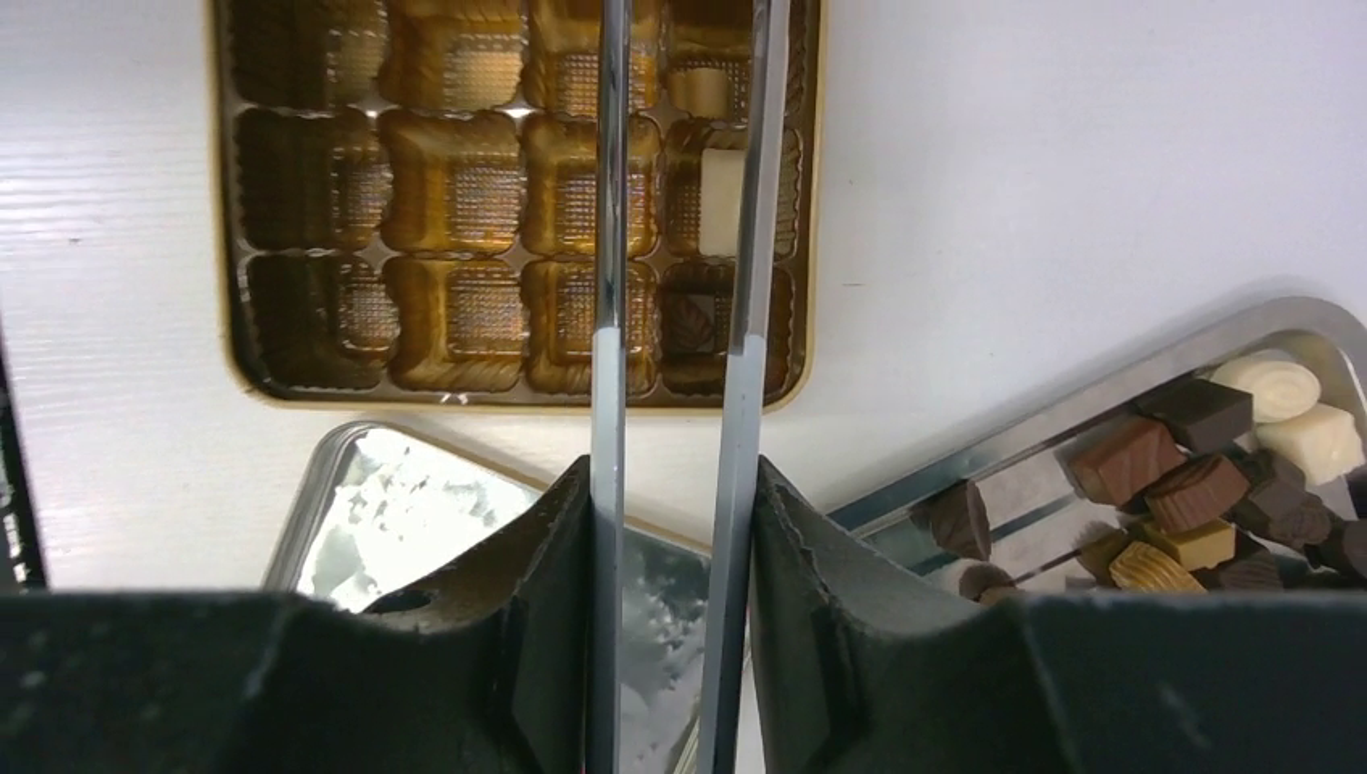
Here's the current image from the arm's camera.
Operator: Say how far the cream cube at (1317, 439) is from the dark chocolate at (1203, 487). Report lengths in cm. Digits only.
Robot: 5.3
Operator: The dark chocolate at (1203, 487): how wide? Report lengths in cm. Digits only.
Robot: 2.1
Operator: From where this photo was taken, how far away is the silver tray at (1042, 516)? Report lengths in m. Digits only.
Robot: 0.283
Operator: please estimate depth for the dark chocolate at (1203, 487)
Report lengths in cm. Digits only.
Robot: 26.0
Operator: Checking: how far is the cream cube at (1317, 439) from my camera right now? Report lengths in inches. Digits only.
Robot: 10.5
